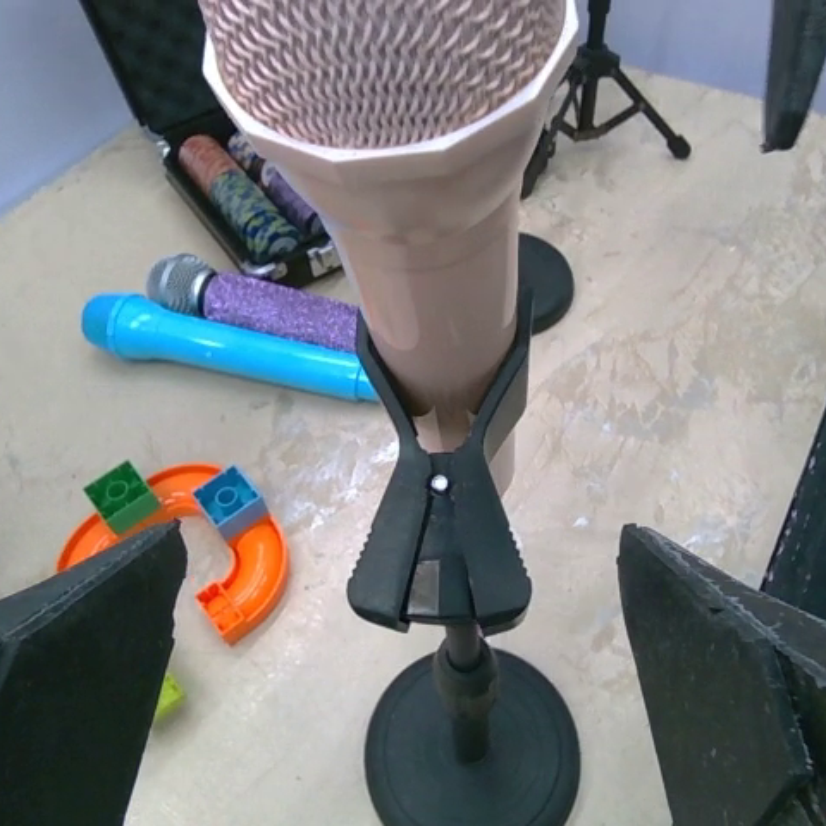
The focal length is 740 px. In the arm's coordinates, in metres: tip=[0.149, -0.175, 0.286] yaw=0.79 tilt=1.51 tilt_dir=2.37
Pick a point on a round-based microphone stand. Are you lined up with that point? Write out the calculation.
Round-based microphone stand: at (472, 758)
Going straight down, the gripper lands at: (403, 557)
Gap right in the image ≈ 0.009 m
Gap up in the image ≈ 0.021 m (as if seen from straight overhead; perspective puts the point's pixel below the landing spot)
Image right, in the arm's axes = (cos(yaw), sin(yaw)) = (cos(0.79), sin(0.79)) = (0.704, 0.710)
Image up, in the arm's axes = (-sin(yaw), cos(yaw)) = (-0.710, 0.704)
Move = gap right · image right + gap up · image up = 0.009 · (0.704, 0.710) + 0.021 · (-0.710, 0.704) = (-0.009, 0.021) m
New position = tip + move = (0.149, -0.175) + (-0.009, 0.021) = (0.140, -0.154) m
Length of the move = √((-0.009)² + 0.021²) = 0.023 m
Lined up (within 0.02 m)? 0.023 ≥ 0.02, so no
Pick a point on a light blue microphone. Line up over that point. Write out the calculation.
Light blue microphone: at (131, 327)
Going straight down, the gripper lands at: (403, 557)
Gap right in the image ≈ -0.226 m
Gap up in the image ≈ 0.307 m
Image right, in the arm's axes = (cos(yaw), sin(yaw)) = (cos(0.79), sin(0.79)) = (0.704, 0.710)
Image up, in the arm's axes = (-sin(yaw), cos(yaw)) = (-0.710, 0.704)
Move = gap right · image right + gap up · image up = -0.226 · (0.704, 0.710) + 0.307 · (-0.710, 0.704) = (-0.377, 0.056) m
New position = tip + move = (0.149, -0.175) + (-0.377, 0.056) = (-0.228, -0.119) m
Length of the move = √((-0.377)² + 0.056²) = 0.381 m
Lined up before moving (within 0.02 m)? 0.381 ≥ 0.02, so no
